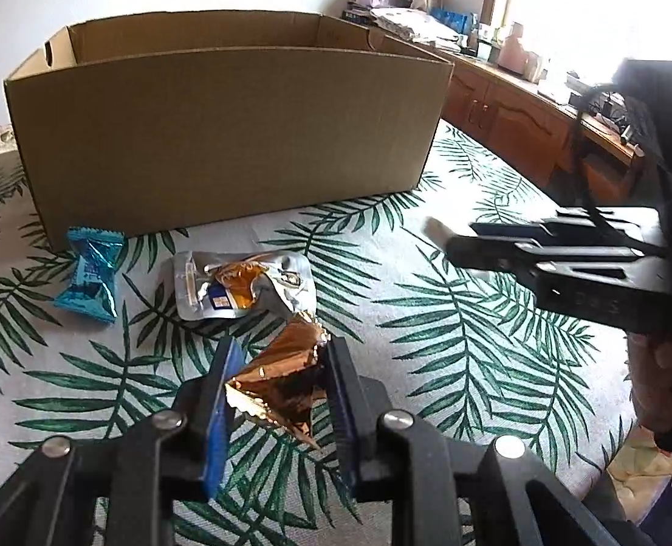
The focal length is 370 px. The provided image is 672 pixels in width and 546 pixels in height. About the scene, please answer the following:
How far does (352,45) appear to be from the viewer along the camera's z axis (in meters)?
0.343

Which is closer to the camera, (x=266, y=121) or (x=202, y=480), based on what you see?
(x=202, y=480)

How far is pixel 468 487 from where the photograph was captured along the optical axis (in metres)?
0.069

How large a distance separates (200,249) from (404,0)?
2.161 metres

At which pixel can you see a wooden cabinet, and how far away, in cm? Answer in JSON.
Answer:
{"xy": [519, 117], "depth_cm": 117.7}

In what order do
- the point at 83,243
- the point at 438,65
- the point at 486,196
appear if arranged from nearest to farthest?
the point at 83,243
the point at 438,65
the point at 486,196

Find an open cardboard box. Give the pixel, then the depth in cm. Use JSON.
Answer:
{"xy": [221, 135], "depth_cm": 20.1}

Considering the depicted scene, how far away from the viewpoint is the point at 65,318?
16.5 cm

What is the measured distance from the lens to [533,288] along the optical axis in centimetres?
14.2

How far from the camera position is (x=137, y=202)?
20.3 centimetres

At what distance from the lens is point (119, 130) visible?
0.165 metres

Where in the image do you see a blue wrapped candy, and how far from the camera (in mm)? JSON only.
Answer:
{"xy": [92, 275], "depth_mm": 171}

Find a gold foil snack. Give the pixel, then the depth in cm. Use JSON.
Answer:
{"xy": [282, 384], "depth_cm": 10.6}

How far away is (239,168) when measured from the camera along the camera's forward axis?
0.224 metres

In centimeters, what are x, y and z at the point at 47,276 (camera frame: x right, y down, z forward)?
(-17.6, 0.5, 18.0)

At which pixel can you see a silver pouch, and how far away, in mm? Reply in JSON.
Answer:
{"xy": [239, 284], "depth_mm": 194}

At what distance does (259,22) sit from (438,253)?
321mm

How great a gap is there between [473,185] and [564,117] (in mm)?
1008

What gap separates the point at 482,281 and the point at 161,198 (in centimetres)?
22.5

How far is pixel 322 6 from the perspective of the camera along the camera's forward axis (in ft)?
5.794

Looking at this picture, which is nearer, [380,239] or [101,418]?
[101,418]

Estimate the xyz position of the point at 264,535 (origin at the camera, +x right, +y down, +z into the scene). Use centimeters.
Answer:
(-2.4, 10.5, 12.0)
